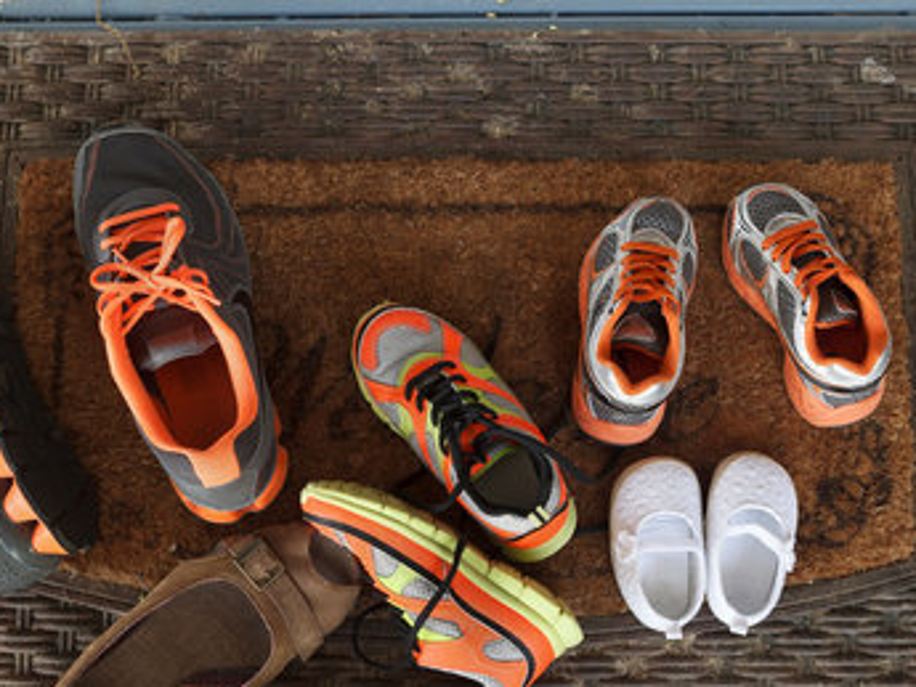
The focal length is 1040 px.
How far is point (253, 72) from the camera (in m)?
0.72
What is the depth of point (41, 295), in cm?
70.1
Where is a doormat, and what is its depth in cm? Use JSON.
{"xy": [566, 115], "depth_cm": 71.3}
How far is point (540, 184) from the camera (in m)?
0.71
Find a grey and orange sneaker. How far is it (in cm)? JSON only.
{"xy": [176, 316], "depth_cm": 64.1}
